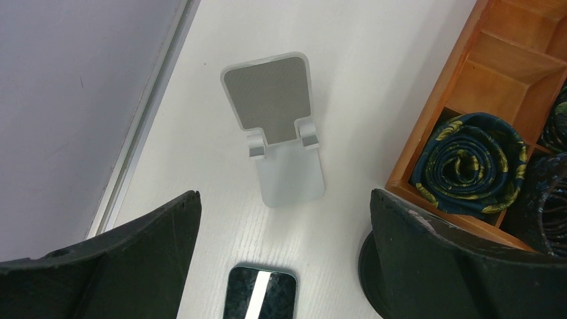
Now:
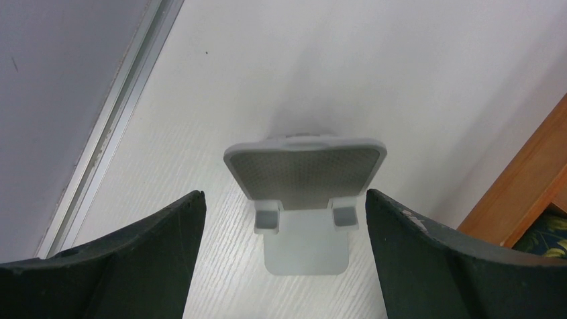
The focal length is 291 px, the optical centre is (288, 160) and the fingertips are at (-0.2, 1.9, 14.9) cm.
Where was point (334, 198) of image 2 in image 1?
[297, 120]
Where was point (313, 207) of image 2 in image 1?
[288, 137]
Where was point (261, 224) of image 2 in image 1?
[253, 154]
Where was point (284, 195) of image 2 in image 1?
[263, 121]
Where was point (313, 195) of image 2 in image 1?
[281, 116]
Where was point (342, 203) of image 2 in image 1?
[305, 128]
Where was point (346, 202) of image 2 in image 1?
[307, 126]
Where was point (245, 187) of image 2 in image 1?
[237, 112]
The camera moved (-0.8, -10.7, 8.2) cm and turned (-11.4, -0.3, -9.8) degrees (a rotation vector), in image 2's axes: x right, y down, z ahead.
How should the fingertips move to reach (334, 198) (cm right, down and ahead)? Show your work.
In image 1: (297, 120)
Lens distortion: small
Without the rotation = (297, 120) rotated by (11.4, 0.3, 9.8) degrees = (311, 61)
Parallax in y = 61 − 198 = -137 px
Pixels from centre = 61 − 160 = -99 px
Depth = (focal length × move down − pixels from centre × move ahead) ÷ parallax = (291 × (-10.7) − (-99) × 8.2) ÷ (-137) = (-3113.7 − (-811.8)) ÷ (-137) = -2301.9 ÷ (-137) = 16.8 cm
Right of the camera = (x − centre x) × depth ÷ focal length = (334 − 288) × 16.8 ÷ 291 = 2.7 cm
Down from the camera = (y − centre y) × depth ÷ focal length = (198 − 160) × 16.8 ÷ 291 = 2.2 cm
Offset = (right, down, depth) − fingertips = (2.7, 2.2, 16.8) − (-0.2, 1.9, 14.9) = (2.9, 0.3, 1.9) cm
Between the fingers? maybe
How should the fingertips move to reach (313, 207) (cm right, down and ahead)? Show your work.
In image 1: (288, 137)
Lens distortion: small
Without the rotation = (288, 137) rotated by (11.4, 0.3, 9.8) degrees = (299, 78)
Parallax in y = 78 − 207 = -129 px
Pixels from centre = 78 − 160 = -82 px
Depth = (focal length × move down − pixels from centre × move ahead) ÷ parallax = (291 × (-10.7) − (-82) × 8.2) ÷ (-129) = (-3113.7 − (-672.4)) ÷ (-129) = -2441.3 ÷ (-129) = 18.9 cm
Right of the camera = (x − centre x) × depth ÷ focal length = (313 − 288) × 18.9 ÷ 291 = 1.6 cm
Down from the camera = (y − centre y) × depth ÷ focal length = (207 − 160) × 18.9 ÷ 291 = 3.1 cm
Offset = (right, down, depth) − fingertips = (1.6, 3.1, 18.9) − (-0.2, 1.9, 14.9) = (1.8, 1.2, 4.0) cm
Between the fingers? no
